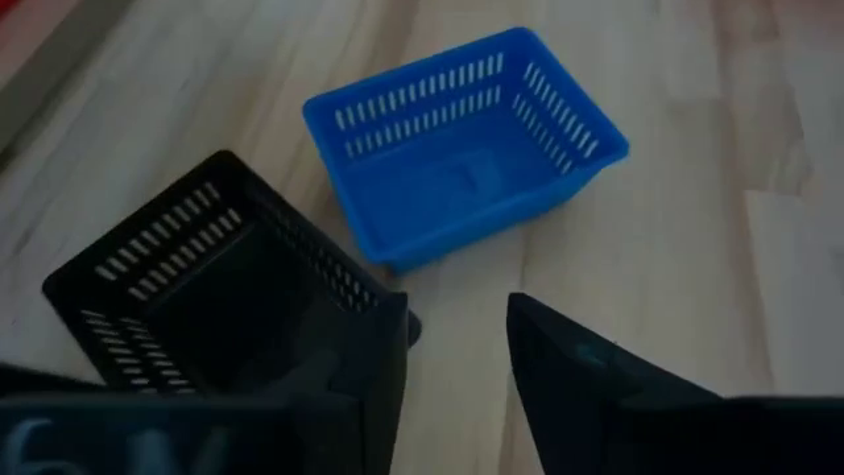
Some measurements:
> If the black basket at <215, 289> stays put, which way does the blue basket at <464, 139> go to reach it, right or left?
left
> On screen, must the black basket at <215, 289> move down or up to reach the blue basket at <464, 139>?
up
